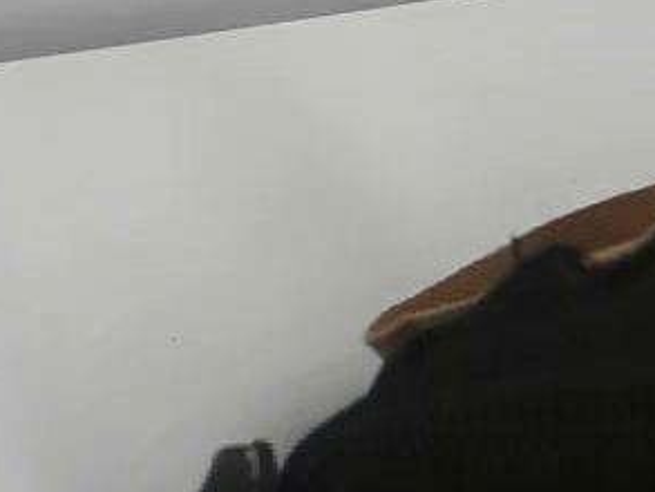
Depth estimate for the point at (401, 21), please. Measure in millimeters. Tell me briefly.
Roughly 519 mm from the viewpoint.

How far is the point at (12, 27) from me, looking through this camera? Measure in millimeters. Tell me briefly.
Around 452 mm.

How far into the scene is the point at (354, 27), counting from the camera? Measure in millimeters. Answer in a sentence.
It's about 505 mm away.

In this picture, how far from the camera is the point at (600, 21)? Measure in millimeters. Answer in a sentence.
It's 565 mm away.

Estimate the true distance between the point at (401, 21) and the point at (12, 27). Measure in millimeters. Tell me briefly.
About 179 mm, straight-line.

Which one's further back, the point at (200, 16) or the point at (153, 432)? Answer in a sentence.
The point at (200, 16) is the farther one.

What depth would a depth sensor at the camera report for the point at (119, 488)? Measure in millimeters. Answer in a sentence.
It's roughly 318 mm from the lens.

